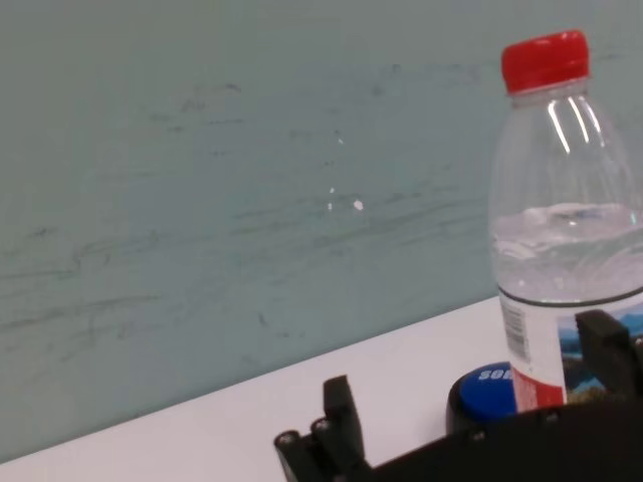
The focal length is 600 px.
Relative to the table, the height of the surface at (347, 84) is 22.6 centimeters.
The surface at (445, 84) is 21.0 centimeters above the table.
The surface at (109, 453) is 0.0 centimeters above the table.
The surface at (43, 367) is 6.1 centimeters above the table.
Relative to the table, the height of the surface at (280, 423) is 0.0 centimeters.
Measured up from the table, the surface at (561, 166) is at 18.2 centimeters.
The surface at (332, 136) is 18.6 centimeters above the table.
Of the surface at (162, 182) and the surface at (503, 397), the surface at (162, 182) is higher.
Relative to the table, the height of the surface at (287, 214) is 13.0 centimeters.
